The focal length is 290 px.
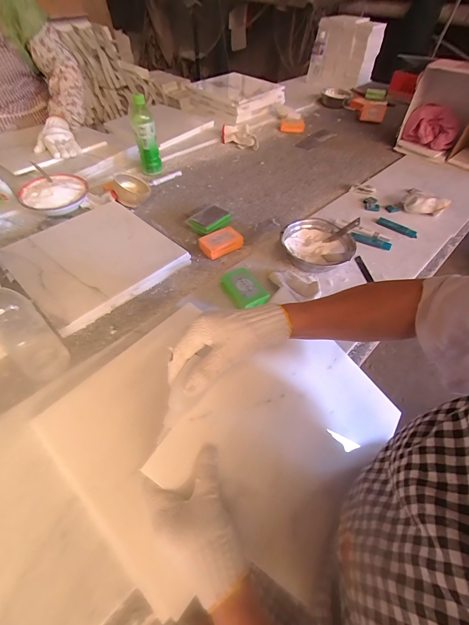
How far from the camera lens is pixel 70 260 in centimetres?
61.9

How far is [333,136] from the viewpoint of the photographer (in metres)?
1.152

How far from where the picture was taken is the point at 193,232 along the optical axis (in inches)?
28.57

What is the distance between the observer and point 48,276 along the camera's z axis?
1.923ft

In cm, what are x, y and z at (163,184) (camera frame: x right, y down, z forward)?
(-21.5, -39.0, 87.7)

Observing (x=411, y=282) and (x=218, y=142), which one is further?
(x=218, y=142)

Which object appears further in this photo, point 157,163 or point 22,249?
point 157,163

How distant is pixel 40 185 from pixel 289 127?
0.934 metres

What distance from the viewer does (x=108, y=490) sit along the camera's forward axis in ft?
1.169

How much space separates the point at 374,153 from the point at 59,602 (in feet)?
4.519

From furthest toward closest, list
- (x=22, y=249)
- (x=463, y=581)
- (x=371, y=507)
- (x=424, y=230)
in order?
1. (x=424, y=230)
2. (x=22, y=249)
3. (x=371, y=507)
4. (x=463, y=581)

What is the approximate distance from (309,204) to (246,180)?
0.223 meters

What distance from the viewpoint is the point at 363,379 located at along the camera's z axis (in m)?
0.482

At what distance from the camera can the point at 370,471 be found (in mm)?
287

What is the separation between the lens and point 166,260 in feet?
2.080

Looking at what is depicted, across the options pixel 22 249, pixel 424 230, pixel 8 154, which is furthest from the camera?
pixel 8 154

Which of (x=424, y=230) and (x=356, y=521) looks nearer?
(x=356, y=521)

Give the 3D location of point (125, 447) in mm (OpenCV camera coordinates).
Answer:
(-145, 180, 385)

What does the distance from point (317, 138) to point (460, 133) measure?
1.568 feet

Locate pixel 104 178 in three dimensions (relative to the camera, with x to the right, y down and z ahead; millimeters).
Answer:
(-401, -414, 893)

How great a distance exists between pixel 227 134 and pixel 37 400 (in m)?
1.061

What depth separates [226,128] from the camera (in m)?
1.105

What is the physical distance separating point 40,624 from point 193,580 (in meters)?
0.187
